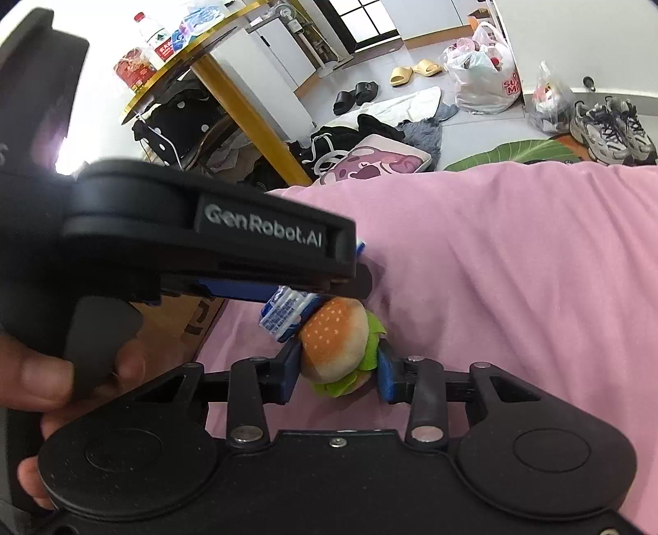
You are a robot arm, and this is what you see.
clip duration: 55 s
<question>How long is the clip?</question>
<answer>55 s</answer>
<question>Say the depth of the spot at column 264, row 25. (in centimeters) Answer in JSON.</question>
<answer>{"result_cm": 183.6}</answer>
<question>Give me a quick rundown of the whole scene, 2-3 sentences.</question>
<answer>A hand-held black gripper is holding a toy burger over a pink cloth, with a blue and white packet just behind it. Beyond the cloth is a cluttered floor with shoes, slippers, plastic bags and a pile of fabric items. A yellow-edged table with a bottle and other items on it stands at the upper left.</answer>
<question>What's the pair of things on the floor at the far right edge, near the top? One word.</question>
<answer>Sneakers</answer>
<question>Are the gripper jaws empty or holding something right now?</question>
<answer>They're holding a toy burger.</answer>
